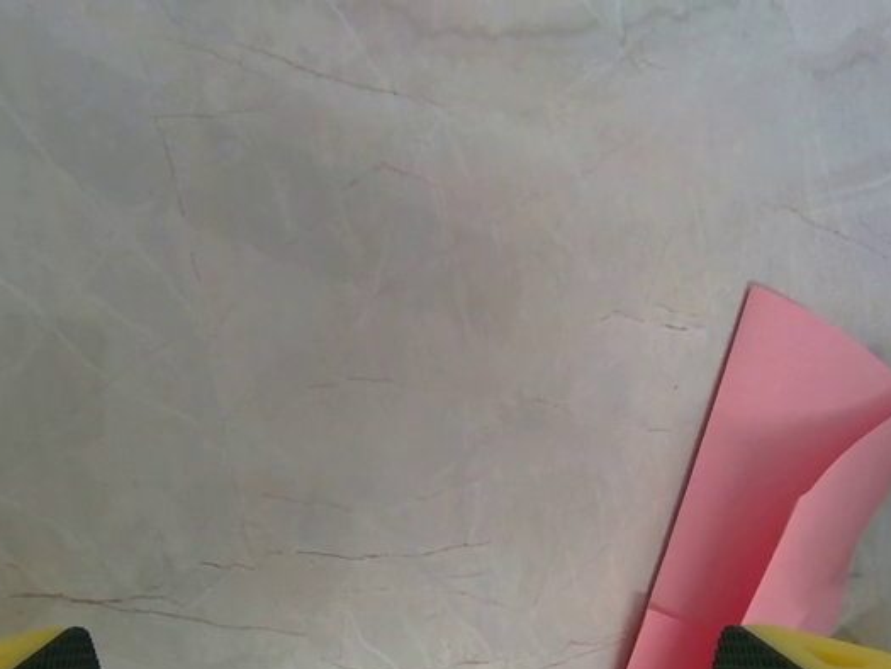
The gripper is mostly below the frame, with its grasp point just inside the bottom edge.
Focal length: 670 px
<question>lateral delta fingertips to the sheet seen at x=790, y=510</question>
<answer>11.9 cm to the right</answer>
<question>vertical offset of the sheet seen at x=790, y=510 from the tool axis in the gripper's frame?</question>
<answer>4.4 cm down</answer>
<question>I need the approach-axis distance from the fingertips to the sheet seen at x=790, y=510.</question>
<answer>10.0 cm</answer>
